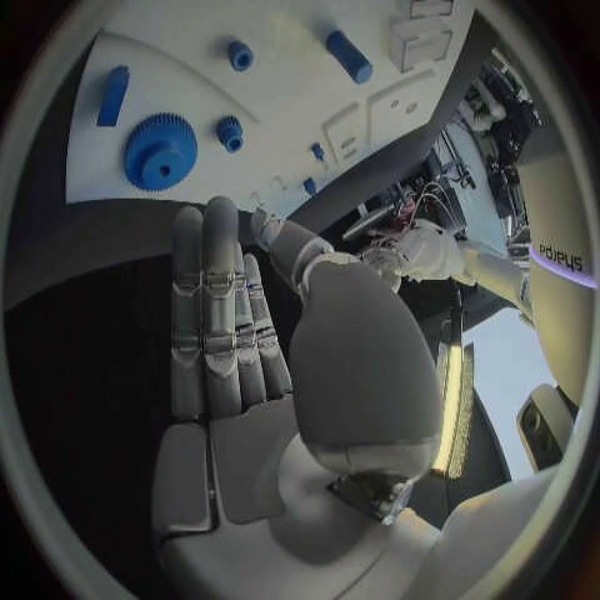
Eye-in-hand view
The real-world distance between point x=321, y=150 and point x=365, y=153 is approximately 5.2 inches.
The camera's distance to point x=365, y=153 comes out to 10.4 inches.
Measured point to point, point x=388, y=210 and point x=195, y=200 are 64.9 inches apart.
The direct distance between point x=316, y=124 and point x=428, y=185 works out to 23.9 inches.
The z-distance from the camera to point x=388, y=210 is 53.5 inches.
The z-distance from the camera to point x=321, y=150 is 7.9 inches.
